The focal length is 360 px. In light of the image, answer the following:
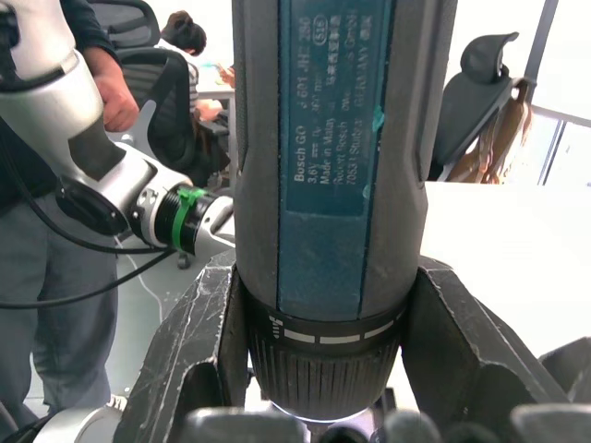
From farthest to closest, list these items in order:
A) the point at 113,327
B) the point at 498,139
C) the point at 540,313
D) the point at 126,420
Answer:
the point at 498,139, the point at 113,327, the point at 540,313, the point at 126,420

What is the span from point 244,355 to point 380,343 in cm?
2.9

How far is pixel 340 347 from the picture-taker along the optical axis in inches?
2.85

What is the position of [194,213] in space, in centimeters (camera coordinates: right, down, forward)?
(-7.7, -0.6, 27.5)

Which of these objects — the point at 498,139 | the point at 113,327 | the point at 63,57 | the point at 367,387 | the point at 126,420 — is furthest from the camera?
the point at 498,139

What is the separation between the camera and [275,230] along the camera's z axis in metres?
0.064

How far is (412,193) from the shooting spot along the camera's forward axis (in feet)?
0.206

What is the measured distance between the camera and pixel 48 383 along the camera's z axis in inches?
31.15

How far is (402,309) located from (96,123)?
27.7 cm

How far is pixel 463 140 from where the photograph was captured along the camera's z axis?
1.134 m

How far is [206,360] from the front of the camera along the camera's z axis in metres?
0.057

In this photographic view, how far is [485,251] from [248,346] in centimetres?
39.8

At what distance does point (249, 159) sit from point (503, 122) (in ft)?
4.224

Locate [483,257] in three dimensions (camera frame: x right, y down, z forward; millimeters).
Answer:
(207, 40, 398)

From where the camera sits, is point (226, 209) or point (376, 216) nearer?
point (376, 216)

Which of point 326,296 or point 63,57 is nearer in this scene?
point 326,296

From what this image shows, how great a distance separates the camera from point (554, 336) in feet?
0.939

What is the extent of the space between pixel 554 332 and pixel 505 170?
1029 millimetres

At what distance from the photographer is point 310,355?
74 millimetres

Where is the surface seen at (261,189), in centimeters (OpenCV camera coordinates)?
(-0.6, -0.6, 6.3)

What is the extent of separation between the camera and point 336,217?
6.1 centimetres

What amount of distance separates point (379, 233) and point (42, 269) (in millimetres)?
666
